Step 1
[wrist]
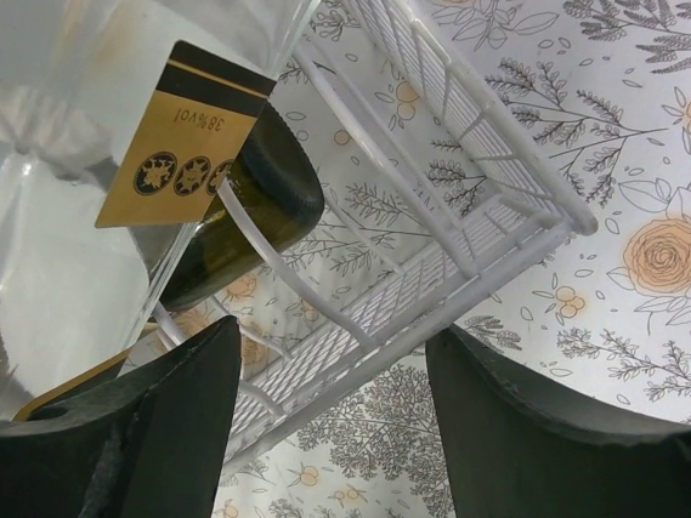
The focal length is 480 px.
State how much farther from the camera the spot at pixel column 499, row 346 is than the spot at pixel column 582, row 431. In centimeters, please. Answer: 21 centimeters
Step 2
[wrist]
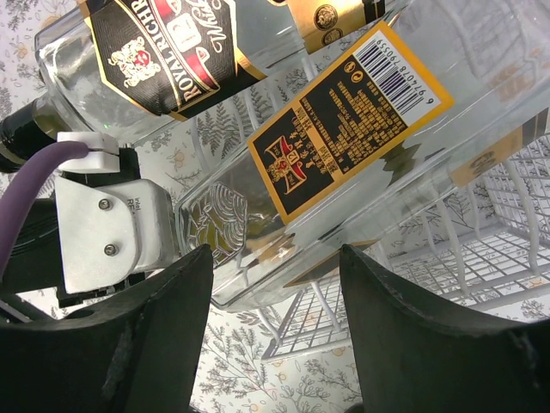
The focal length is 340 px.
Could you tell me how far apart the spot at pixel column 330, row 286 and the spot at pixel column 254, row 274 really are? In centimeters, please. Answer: 21 centimeters
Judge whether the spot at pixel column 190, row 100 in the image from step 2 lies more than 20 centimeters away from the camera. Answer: No
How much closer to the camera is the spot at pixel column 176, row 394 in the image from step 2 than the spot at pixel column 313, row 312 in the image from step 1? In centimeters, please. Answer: 19 centimeters
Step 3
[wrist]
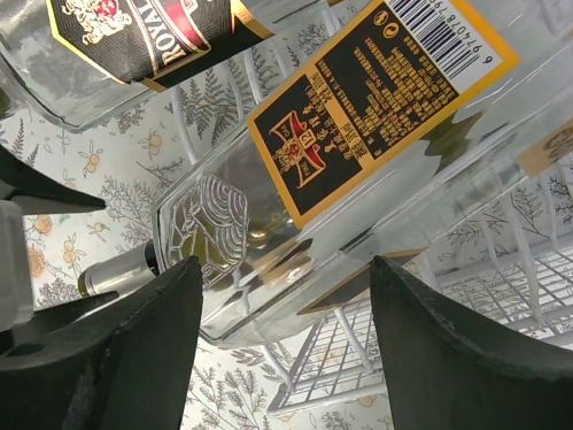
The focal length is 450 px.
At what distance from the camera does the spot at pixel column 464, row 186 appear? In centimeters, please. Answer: 13 centimeters
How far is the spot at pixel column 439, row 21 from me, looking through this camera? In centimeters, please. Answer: 12 centimeters
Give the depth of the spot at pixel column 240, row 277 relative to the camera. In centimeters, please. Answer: 15 centimeters
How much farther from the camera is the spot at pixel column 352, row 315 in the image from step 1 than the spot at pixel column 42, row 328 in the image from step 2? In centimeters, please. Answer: 22 centimeters
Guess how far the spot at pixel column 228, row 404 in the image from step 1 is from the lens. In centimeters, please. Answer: 13 centimeters
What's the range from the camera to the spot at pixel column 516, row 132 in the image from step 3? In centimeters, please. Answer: 12 centimeters
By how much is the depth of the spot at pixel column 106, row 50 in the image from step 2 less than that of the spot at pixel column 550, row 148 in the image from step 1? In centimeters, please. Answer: 9 centimeters
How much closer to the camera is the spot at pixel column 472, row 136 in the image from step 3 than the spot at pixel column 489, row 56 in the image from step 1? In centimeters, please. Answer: 12 centimeters
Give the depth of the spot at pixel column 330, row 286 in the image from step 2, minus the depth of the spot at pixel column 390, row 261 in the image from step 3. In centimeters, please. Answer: 21 centimeters
